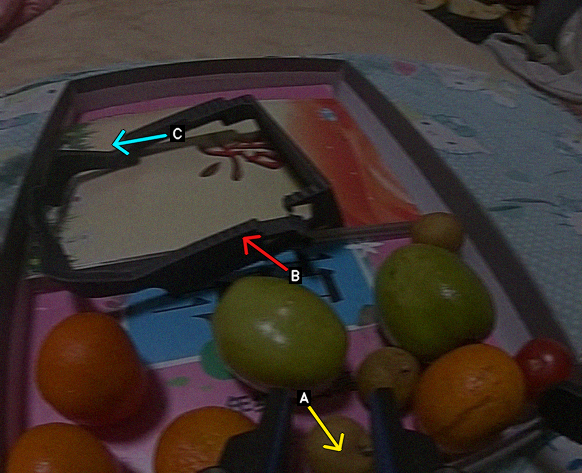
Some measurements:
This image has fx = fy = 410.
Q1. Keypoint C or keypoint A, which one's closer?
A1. Looks like keypoint A.

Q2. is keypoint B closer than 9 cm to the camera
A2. No

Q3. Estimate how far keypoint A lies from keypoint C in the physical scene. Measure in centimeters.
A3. ~21.3 cm

